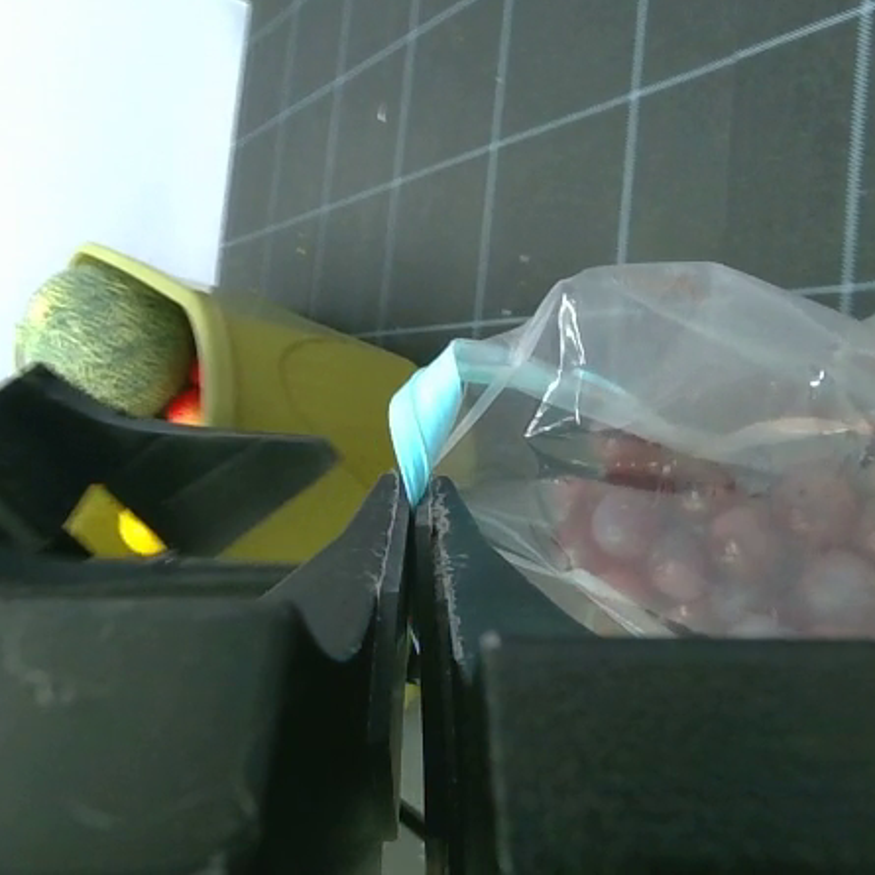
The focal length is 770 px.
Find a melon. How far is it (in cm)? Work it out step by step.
Pixel: (116, 339)
Edge pixels: (30, 302), (187, 370)
Apparent span = √((187 − 30)² + (370 − 302)²) = 171 px
Actual span ≈ 11.3 cm
Depth = focal length × actual span ÷ apparent span = 770 × 11.3 ÷ 171 = 50.9 cm
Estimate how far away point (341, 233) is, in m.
0.596
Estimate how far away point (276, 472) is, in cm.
29.3
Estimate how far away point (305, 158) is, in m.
0.662
